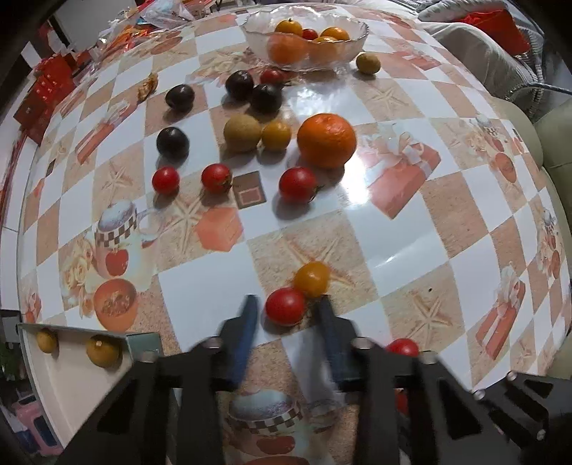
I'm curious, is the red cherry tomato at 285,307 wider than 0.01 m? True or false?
True
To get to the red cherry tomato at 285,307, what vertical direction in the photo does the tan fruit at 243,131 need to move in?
down
